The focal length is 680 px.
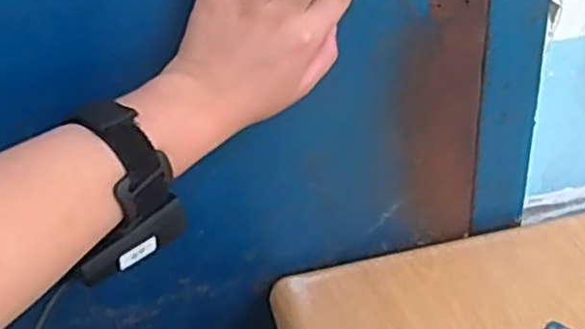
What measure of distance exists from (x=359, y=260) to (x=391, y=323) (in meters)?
0.075

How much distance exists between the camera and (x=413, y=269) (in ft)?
1.761

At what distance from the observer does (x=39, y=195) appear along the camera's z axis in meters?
0.318

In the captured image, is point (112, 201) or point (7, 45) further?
point (7, 45)

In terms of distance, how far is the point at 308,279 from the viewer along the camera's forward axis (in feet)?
1.749

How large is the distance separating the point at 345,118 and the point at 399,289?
136 mm

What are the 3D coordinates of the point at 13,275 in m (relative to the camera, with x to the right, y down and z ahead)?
(-0.120, 0.047, 0.307)

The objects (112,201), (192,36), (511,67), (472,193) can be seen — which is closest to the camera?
(112,201)

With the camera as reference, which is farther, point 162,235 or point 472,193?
point 472,193

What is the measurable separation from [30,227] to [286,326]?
24.0 cm

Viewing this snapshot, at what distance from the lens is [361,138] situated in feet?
1.659

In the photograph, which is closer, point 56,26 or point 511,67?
point 56,26

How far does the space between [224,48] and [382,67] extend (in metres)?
0.134

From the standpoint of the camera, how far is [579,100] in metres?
0.559

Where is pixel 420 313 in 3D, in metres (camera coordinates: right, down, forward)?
(0.093, 0.106, 0.498)

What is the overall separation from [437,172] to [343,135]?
88 millimetres

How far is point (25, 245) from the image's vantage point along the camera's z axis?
1.017 feet

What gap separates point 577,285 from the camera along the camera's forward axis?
51.1 cm

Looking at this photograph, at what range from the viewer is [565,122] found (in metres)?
0.565

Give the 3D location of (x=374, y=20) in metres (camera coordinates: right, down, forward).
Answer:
(0.056, -0.098, 0.458)

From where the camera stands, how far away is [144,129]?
0.354 meters

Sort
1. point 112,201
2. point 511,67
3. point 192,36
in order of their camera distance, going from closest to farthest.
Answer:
1. point 112,201
2. point 192,36
3. point 511,67

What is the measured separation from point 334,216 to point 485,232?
0.137 m
